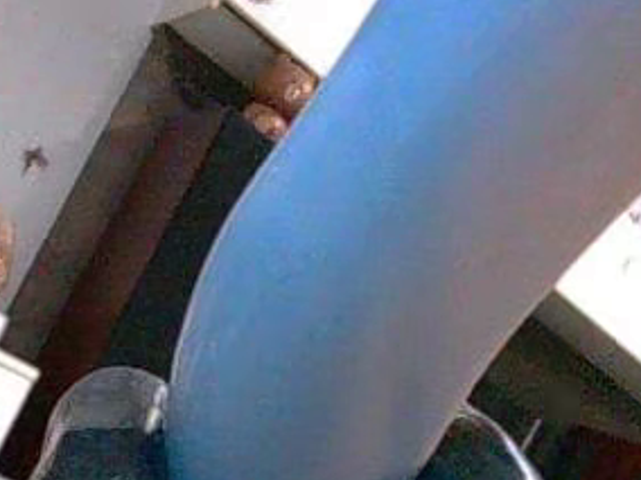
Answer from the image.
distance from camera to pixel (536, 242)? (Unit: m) 0.068 m
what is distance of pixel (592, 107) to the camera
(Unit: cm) 6.6 cm
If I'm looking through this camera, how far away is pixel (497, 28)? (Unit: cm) 6.5 cm
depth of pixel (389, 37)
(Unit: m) 0.068 m
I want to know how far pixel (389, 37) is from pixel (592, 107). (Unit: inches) 0.6 in
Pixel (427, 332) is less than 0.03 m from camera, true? No
